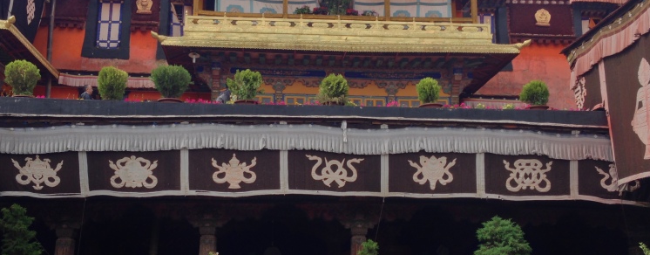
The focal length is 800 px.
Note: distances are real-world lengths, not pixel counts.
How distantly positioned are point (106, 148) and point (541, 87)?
30.3ft

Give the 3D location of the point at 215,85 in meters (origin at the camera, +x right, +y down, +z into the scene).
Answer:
(-2.80, -1.08, 20.28)

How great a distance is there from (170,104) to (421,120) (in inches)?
184

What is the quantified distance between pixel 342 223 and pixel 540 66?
12600mm

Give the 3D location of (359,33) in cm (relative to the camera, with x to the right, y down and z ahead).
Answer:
(88, -239, 2035)

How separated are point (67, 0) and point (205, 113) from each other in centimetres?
1159

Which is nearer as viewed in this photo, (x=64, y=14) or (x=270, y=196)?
(x=270, y=196)

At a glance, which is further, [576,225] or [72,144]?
[576,225]

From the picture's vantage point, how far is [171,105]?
48.1 ft

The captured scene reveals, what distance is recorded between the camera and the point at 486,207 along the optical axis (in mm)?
15602

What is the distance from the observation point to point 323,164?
577 inches

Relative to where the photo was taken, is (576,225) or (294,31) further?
(294,31)

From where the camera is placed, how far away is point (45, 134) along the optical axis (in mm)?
14394

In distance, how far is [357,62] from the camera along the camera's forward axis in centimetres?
2047

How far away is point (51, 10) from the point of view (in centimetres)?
2381

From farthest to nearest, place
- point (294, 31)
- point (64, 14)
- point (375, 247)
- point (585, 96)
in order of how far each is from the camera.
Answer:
point (64, 14), point (294, 31), point (585, 96), point (375, 247)

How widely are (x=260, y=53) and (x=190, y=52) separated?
177cm

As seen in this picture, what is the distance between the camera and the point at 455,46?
20.0 metres

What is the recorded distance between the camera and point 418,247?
18328mm

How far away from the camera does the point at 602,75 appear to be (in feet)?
52.3

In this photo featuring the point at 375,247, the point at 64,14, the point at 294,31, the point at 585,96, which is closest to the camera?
the point at 375,247

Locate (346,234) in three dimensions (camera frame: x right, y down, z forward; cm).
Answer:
(45, 228, 1699)

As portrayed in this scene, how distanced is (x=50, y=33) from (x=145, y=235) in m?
8.71
